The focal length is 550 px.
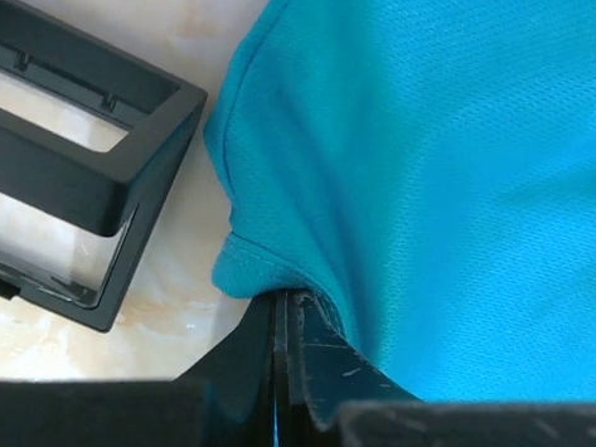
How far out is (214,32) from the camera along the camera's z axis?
0.470ft

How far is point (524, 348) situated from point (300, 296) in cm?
7.6

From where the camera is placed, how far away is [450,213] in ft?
0.486

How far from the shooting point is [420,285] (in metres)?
0.152

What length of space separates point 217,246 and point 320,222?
0.116 ft

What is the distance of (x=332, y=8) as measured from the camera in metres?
0.134

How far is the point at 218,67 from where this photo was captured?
146 millimetres

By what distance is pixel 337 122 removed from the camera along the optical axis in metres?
0.141

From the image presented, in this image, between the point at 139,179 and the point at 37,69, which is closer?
the point at 139,179

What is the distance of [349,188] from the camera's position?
145 millimetres

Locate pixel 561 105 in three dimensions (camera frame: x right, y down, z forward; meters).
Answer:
(0.067, -0.030, 0.140)

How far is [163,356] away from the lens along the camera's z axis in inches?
7.05

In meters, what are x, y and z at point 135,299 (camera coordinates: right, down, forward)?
(-0.052, 0.024, 0.171)

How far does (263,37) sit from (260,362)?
85mm

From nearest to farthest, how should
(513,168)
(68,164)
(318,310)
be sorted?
(68,164), (318,310), (513,168)

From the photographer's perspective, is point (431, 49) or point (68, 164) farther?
point (431, 49)

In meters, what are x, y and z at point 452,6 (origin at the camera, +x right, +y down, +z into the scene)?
(0.038, -0.053, 0.134)

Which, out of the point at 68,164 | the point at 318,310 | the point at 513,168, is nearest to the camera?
the point at 68,164

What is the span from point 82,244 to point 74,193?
0.288 feet

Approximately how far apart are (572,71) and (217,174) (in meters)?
0.098

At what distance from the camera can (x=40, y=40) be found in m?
0.135

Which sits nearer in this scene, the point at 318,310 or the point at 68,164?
the point at 68,164
